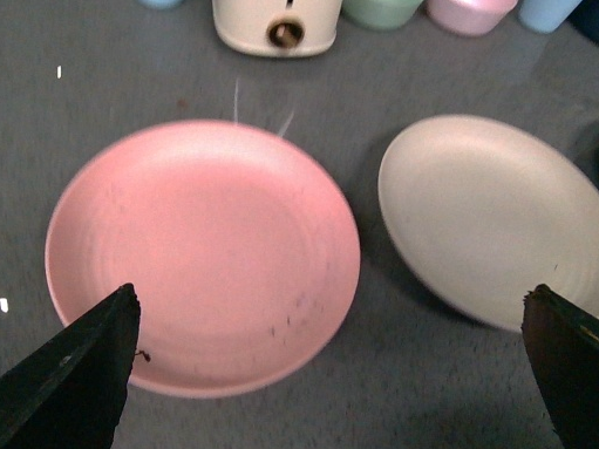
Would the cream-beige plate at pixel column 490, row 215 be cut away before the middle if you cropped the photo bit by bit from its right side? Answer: Yes.
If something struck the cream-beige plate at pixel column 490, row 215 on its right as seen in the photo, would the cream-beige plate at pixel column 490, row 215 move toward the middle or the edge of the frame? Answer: The middle.
